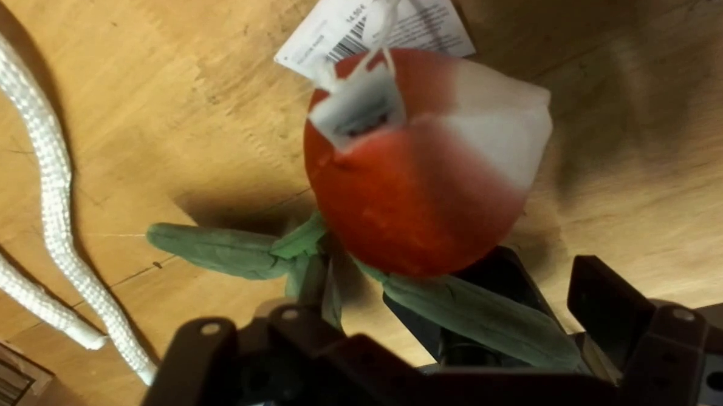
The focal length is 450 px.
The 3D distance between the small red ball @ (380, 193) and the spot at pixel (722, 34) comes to 12.7 cm.
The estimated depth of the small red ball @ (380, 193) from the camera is 11.7 cm.
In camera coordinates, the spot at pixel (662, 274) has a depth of 20.8 cm.
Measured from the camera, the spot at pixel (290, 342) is 10.4 cm away.
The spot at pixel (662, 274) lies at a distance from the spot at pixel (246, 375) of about 19.7 cm.
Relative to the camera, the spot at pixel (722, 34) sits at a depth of 14.4 cm.
